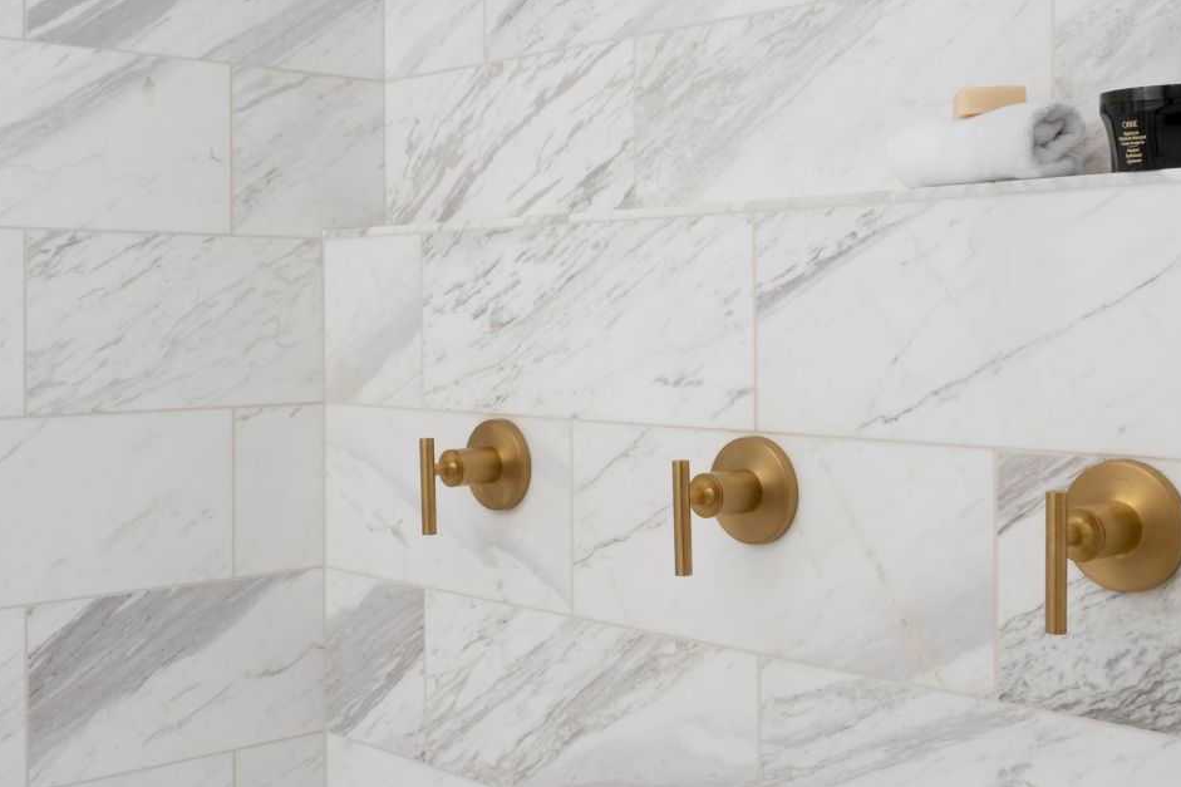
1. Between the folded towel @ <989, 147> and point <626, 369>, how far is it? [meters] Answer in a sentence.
As the crow flies, point <626, 369> to the folded towel @ <989, 147> is 0.38 meters.
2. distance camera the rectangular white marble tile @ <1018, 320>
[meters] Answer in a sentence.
The distance from the camera to the rectangular white marble tile @ <1018, 320> is 1.39 meters.
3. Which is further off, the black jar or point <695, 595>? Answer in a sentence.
Between the black jar and point <695, 595>, the more distant from the lens is point <695, 595>.
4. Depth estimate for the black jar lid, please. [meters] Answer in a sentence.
Measured from the camera, the black jar lid is 1.33 meters away.
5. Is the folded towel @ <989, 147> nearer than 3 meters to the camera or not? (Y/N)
Y
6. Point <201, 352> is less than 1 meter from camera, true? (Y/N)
N
